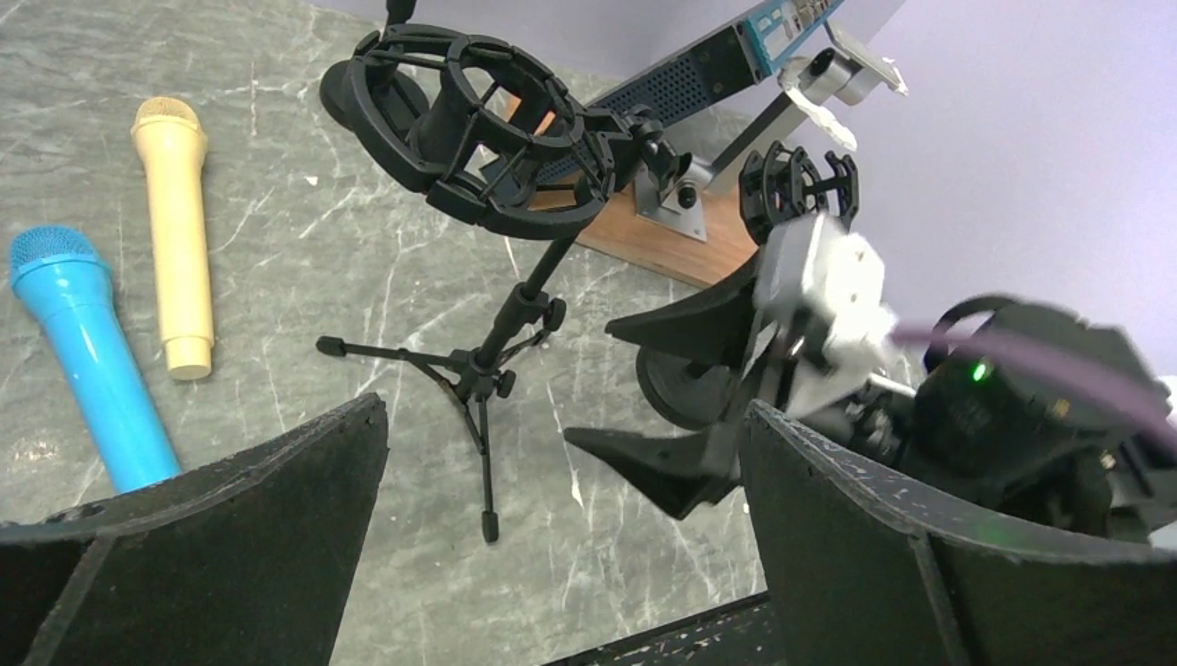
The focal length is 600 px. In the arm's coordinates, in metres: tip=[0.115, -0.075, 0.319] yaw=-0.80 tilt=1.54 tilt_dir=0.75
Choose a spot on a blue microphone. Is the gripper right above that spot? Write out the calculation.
Blue microphone: at (58, 269)
Going straight down, the gripper lands at: (352, 632)
Offset right in the picture ≈ -0.226 m
Offset up in the picture ≈ 0.176 m
Picture right, in the arm's axes = (cos(yaw), sin(yaw)) = (cos(-0.80), sin(-0.80)) = (0.697, -0.717)
Picture up, in the arm's axes = (-sin(yaw), cos(yaw)) = (0.717, 0.697)
Move = offset right · picture right + offset up · picture up = -0.226 · (0.697, -0.717) + 0.176 · (0.717, 0.697) = (-0.031, 0.285) m
Goal = tip + move = (0.115, -0.075) + (-0.031, 0.285) = (0.084, 0.210) m
Length of the move = √((-0.031)² + 0.285²) = 0.287 m
Lined up (within 0.02 m)? 0.287 ≥ 0.02, so no
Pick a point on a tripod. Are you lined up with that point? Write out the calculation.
Tripod: at (476, 364)
Going straight down, the gripper lands at: (352, 632)
Offset right in the picture ≈ 0.036 m
Offset up in the picture ≈ 0.170 m
Picture right, in the arm's axes = (cos(yaw), sin(yaw)) = (cos(-0.80), sin(-0.80)) = (0.697, -0.717)
Picture up, in the arm's axes = (-sin(yaw), cos(yaw)) = (0.717, 0.697)
Move = offset right · picture right + offset up · picture up = 0.036 · (0.697, -0.717) + 0.170 · (0.717, 0.697) = (0.147, 0.093) m
Goal = tip + move = (0.115, -0.075) + (0.147, 0.093) = (0.262, 0.018) m
Length of the move = √(0.147² + 0.093²) = 0.174 m
Lined up (within 0.02 m)? 0.174 ≥ 0.02, so no
